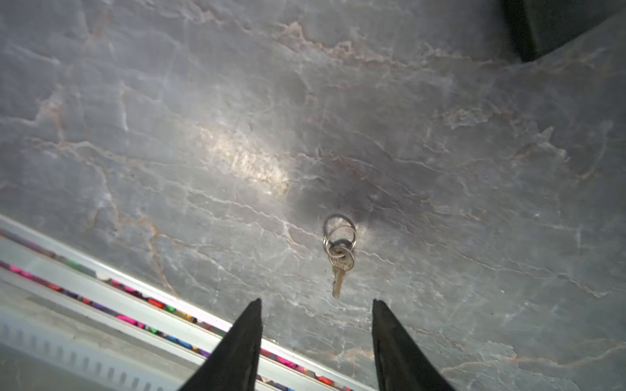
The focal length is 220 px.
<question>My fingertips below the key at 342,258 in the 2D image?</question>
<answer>yes</answer>
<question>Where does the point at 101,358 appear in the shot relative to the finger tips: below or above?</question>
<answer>below</answer>
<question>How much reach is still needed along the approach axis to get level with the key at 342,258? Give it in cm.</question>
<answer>4.1</answer>
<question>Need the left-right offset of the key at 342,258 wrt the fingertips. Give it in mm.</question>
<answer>18 to the right</answer>
